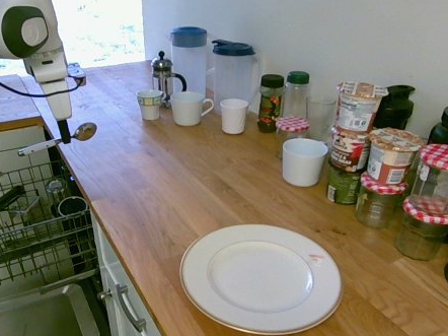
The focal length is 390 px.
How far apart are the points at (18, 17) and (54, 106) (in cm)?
16.9
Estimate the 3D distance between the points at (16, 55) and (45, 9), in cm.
11.8
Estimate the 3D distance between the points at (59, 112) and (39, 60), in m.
0.107
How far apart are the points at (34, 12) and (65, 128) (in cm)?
26.6
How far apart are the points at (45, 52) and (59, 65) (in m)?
0.040
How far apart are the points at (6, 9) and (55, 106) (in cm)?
18.5
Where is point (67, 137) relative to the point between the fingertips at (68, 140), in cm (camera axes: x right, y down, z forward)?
0.2, -0.5, -1.4
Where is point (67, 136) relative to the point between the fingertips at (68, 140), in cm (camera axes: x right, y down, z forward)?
0.3, -0.7, -1.6
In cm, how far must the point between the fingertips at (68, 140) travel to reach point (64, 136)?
2.0
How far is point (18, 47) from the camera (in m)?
0.685
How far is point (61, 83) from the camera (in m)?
0.780
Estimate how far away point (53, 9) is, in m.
0.761
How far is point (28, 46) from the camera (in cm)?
69.6
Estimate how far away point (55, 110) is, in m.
0.791
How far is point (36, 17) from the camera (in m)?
0.702
